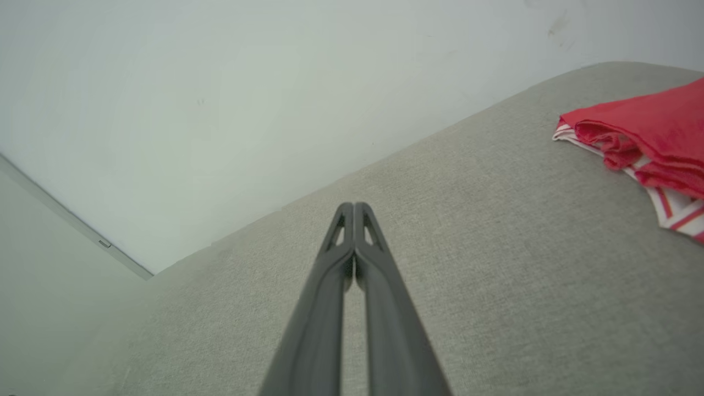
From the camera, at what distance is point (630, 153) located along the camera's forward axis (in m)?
0.20

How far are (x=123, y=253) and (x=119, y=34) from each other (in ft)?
2.54

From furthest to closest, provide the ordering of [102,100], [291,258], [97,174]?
[97,174] > [102,100] > [291,258]

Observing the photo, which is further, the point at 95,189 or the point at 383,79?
the point at 95,189

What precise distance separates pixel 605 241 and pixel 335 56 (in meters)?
0.55

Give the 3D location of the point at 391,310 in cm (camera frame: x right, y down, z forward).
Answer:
(0.9, 2.6, 6.1)

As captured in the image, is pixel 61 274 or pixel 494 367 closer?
pixel 494 367

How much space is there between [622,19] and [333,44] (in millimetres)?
584

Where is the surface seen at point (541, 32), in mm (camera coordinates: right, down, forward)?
(385, -326, 525)

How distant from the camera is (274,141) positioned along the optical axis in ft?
2.25

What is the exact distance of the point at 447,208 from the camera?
276mm

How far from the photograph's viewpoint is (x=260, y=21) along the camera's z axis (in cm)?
54.6

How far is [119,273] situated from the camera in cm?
93.7

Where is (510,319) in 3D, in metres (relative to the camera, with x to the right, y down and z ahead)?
(0.105, 0.083, 0.174)

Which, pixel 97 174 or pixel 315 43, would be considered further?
pixel 97 174

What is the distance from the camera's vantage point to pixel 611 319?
14.8cm

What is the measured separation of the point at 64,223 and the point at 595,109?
1334 millimetres

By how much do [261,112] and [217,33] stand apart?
181 millimetres

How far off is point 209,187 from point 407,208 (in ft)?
2.20

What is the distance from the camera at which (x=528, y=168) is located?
10.50 inches

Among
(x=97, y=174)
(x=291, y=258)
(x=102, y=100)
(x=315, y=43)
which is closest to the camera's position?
(x=291, y=258)

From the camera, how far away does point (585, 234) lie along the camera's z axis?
0.623 feet

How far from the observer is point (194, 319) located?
14.19 inches
